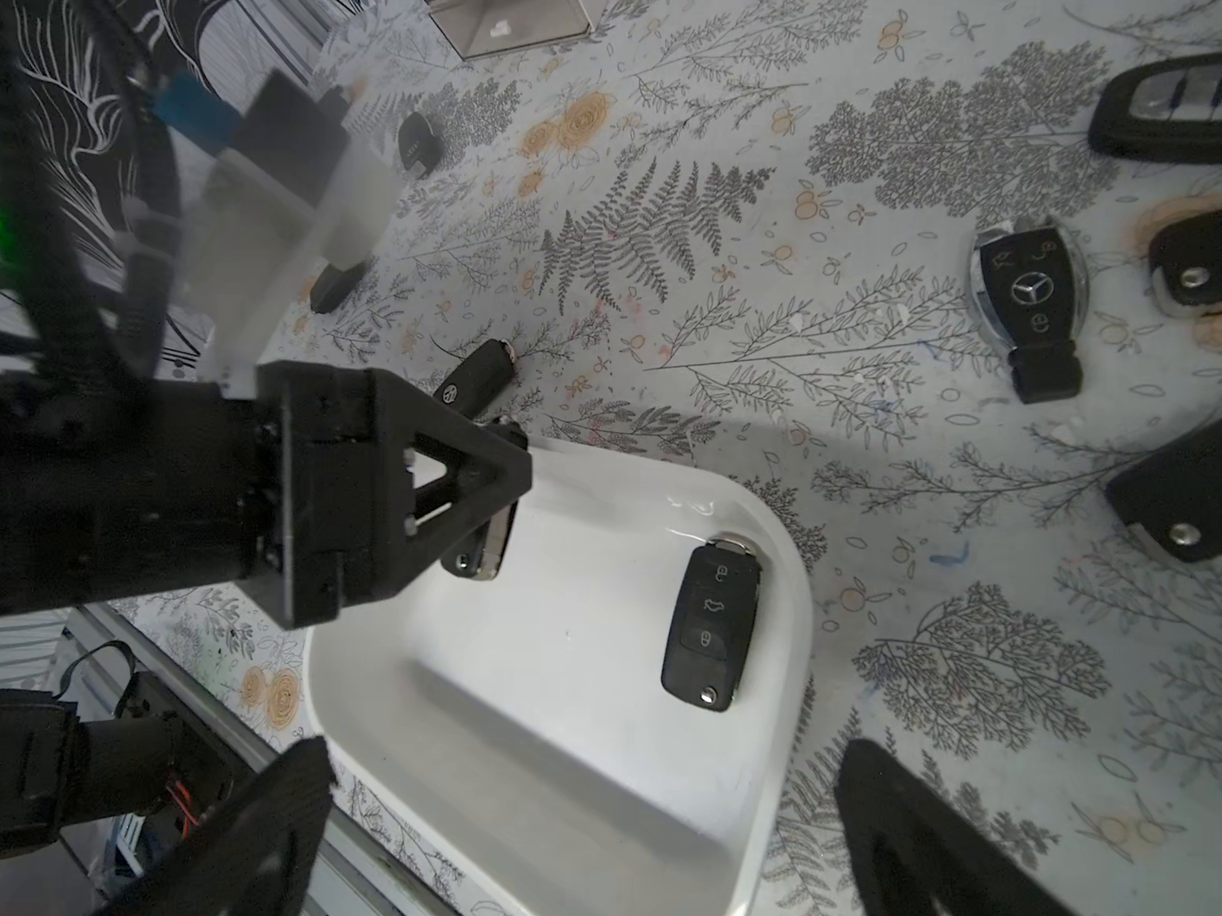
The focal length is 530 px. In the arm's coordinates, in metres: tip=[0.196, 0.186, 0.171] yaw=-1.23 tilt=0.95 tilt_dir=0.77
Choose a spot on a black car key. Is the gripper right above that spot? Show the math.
Black car key: at (702, 656)
Where the gripper would land: (770, 725)
Offset right in the image ≈ -0.022 m
Offset up in the image ≈ 0.025 m
Image right, in the arm's axes = (cos(yaw), sin(yaw)) = (cos(-1.23), sin(-1.23)) = (0.334, -0.942)
Image up, in the arm's axes = (-sin(yaw), cos(yaw)) = (0.942, 0.334)
Move = offset right × image right + offset up × image up = -0.022 × (0.334, -0.942) + 0.025 × (0.942, 0.334) = (0.016, 0.029) m
Target = tip + move = (0.196, 0.186) + (0.016, 0.029) = (0.212, 0.215) m
Distance to move = √(0.016² + 0.029²) = 0.033 m
Lined up (within 0.02 m)? 0.033 ≥ 0.02, so no
